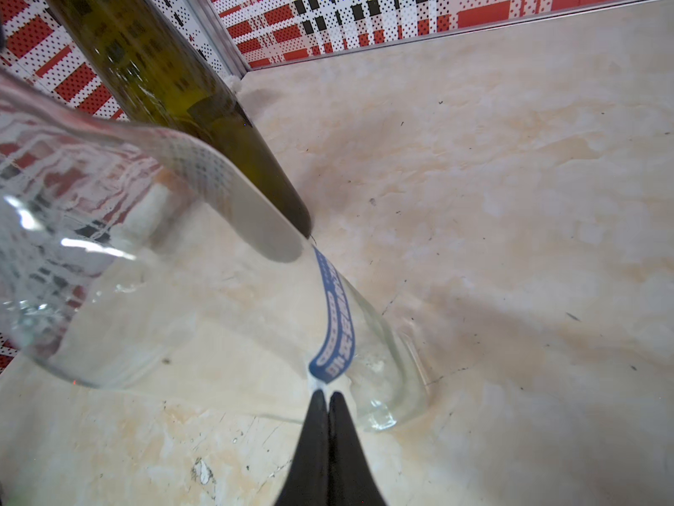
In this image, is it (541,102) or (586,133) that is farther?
(541,102)

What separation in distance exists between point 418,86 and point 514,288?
278 mm

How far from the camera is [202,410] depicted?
252 mm

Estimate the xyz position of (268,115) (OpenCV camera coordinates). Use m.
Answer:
(-0.120, -0.224, 0.487)

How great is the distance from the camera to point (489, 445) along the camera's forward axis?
0.177 m

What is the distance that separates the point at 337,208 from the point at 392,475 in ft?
0.740

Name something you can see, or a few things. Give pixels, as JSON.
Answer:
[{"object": "blue label", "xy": [338, 315]}]

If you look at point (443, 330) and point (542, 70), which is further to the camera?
point (542, 70)

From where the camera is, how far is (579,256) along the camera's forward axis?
0.212m

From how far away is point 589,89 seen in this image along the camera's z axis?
279 mm

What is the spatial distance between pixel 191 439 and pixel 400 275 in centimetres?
22.8

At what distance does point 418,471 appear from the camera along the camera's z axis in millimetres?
182

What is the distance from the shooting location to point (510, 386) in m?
0.188

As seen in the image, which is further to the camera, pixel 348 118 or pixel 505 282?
pixel 348 118

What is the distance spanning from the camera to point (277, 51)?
0.609 meters

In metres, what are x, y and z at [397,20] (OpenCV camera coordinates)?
(0.100, -0.363, 0.476)

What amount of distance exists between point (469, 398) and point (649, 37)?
35.9 centimetres

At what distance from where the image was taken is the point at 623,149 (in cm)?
23.9
